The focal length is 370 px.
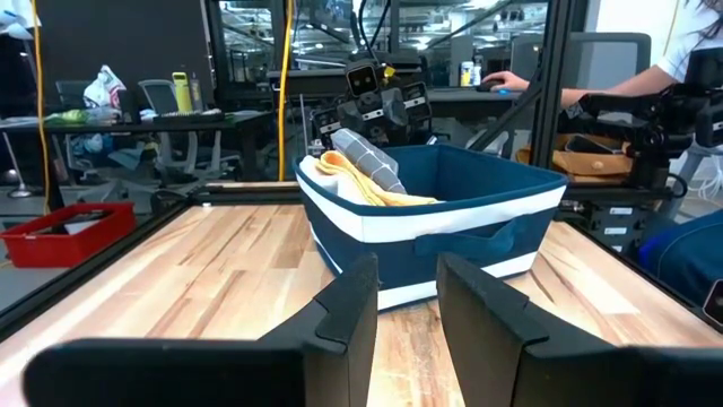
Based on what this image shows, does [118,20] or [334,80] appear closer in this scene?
[334,80]

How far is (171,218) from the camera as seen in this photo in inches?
27.37

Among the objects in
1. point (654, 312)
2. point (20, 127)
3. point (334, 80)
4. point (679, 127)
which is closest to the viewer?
point (654, 312)

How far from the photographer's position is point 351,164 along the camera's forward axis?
0.483m

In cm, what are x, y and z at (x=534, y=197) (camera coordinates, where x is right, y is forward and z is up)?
(19.0, 40.7, 1.2)

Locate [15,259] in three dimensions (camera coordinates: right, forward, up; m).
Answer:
(-2.018, 2.091, -0.298)

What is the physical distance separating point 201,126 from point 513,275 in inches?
78.71

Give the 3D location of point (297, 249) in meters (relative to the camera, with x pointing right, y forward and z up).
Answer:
(-0.101, 0.553, -0.063)

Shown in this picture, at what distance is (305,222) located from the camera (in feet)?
2.153

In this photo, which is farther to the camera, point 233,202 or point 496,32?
point 496,32

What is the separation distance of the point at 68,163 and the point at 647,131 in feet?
12.340

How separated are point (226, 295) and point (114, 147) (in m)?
3.269

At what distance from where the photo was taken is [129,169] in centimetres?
311.1

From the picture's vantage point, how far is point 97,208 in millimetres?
2483

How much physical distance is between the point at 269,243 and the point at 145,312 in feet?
0.656

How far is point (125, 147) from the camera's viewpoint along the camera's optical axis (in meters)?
3.044

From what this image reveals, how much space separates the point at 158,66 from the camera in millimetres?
2723

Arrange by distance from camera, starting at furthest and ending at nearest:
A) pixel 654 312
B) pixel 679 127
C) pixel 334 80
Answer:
pixel 334 80, pixel 679 127, pixel 654 312

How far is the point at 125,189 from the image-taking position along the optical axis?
3120 mm

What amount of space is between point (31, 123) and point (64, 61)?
1004mm

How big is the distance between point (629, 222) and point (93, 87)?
335.4 centimetres

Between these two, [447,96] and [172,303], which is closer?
[172,303]

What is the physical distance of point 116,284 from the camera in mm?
478
